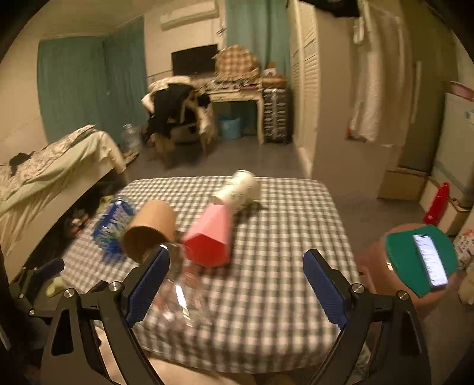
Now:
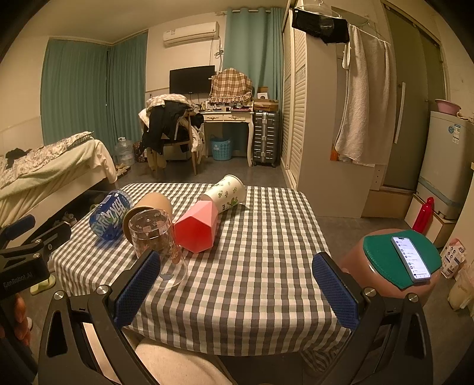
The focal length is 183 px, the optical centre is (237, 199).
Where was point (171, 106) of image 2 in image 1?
[175, 89]
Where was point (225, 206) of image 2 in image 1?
[238, 208]
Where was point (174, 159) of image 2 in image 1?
[182, 141]
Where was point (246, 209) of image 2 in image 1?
[262, 208]
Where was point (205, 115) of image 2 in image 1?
[211, 94]
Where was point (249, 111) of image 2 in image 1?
[257, 88]
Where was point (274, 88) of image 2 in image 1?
[281, 63]
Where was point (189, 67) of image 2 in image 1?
[191, 48]
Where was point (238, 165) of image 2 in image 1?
[250, 143]
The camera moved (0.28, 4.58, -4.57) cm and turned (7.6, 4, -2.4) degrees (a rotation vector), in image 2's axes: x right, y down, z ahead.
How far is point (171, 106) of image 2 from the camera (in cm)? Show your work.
Match in image 1: (175, 89)
Lens distortion: too large to triangulate
Depth ≈ 142.3 cm
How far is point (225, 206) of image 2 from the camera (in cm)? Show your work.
Match in image 1: (238, 208)
Lens distortion: small
Corrected for the turn = (238, 208) rotated by (-7.6, -4, 2.4) degrees = (224, 232)
Shift in y = 232 - 206 = 26 px
Pixels from centre = 232 - 199 = 33 px
Depth = (focal length * move down - pixels from centre * move ahead) / shift = (183 * 4.58 - 33 * (-4.57)) / 26 = (838.14 - (-150.81)) / 26 = 988.95 / 26 = 38.0 cm
